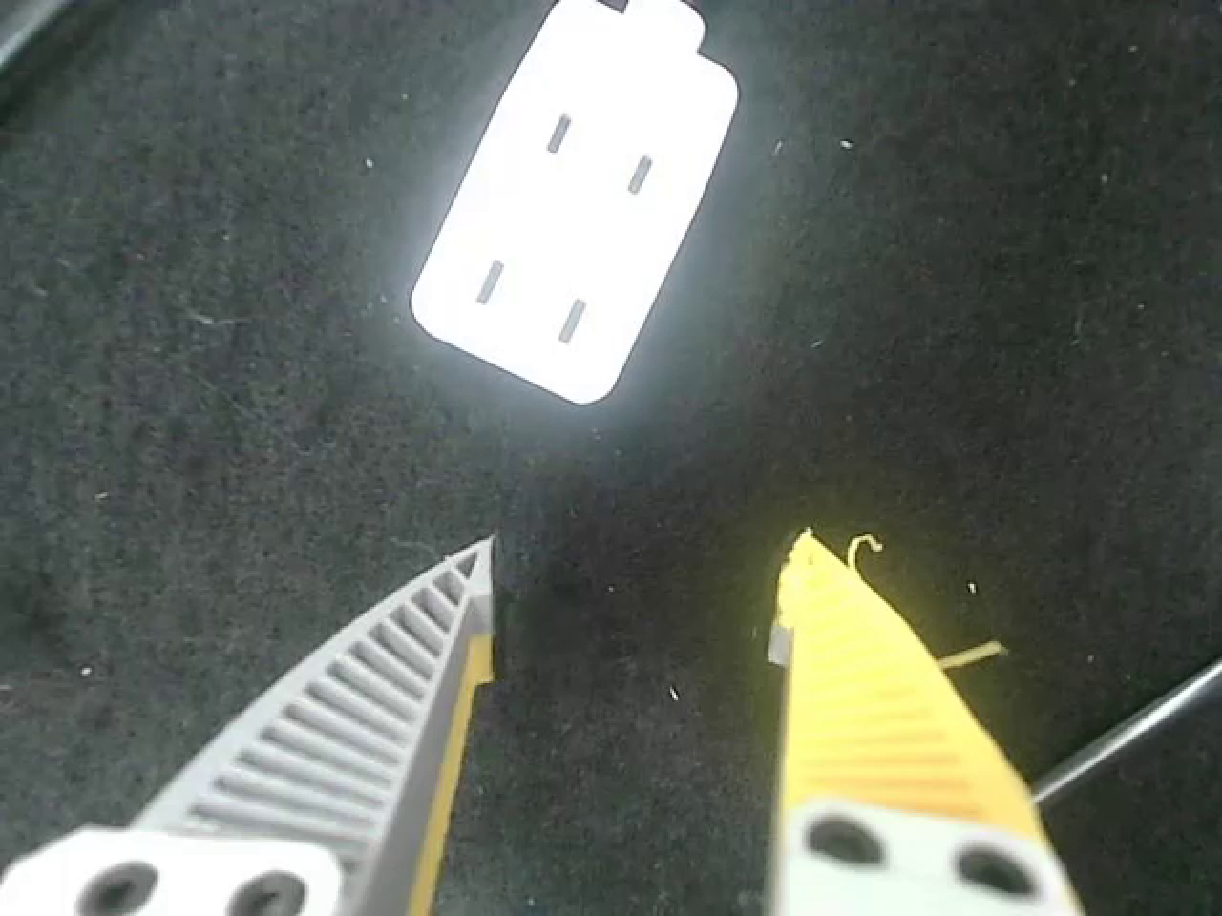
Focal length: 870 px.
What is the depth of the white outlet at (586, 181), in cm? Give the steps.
True size ≈ 2.8 cm
Opposite edges: (483, 134), (685, 228)
Size in the image = √((685 - 483)² + (228 - 134)²) = 223 px
Depth = focal length · true size / size in the image = 870 · 2.8 / 223 = 10.9 cm
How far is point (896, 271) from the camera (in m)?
0.136
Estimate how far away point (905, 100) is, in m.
0.133
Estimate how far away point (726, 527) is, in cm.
13.9
